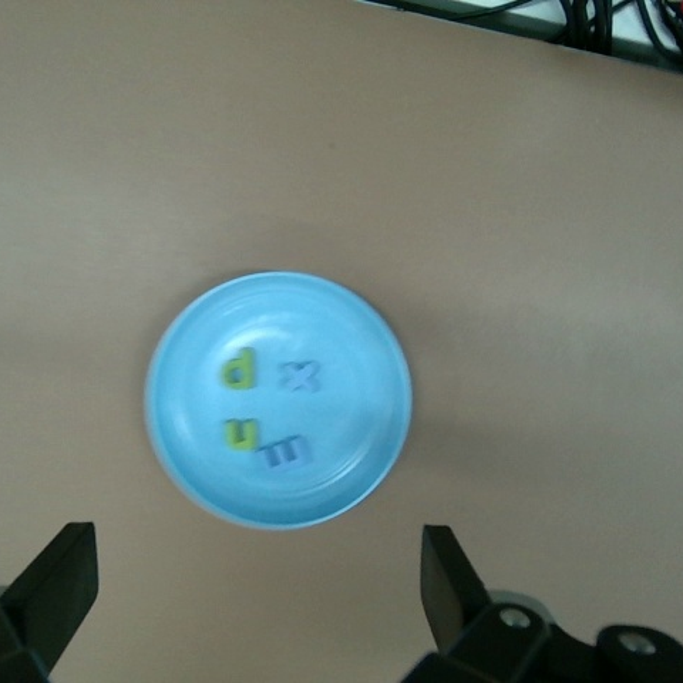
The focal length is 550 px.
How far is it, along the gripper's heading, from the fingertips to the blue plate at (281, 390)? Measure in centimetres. 28.0 centimeters
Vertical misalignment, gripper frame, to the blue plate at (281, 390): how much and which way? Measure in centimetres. up 0.3 centimeters
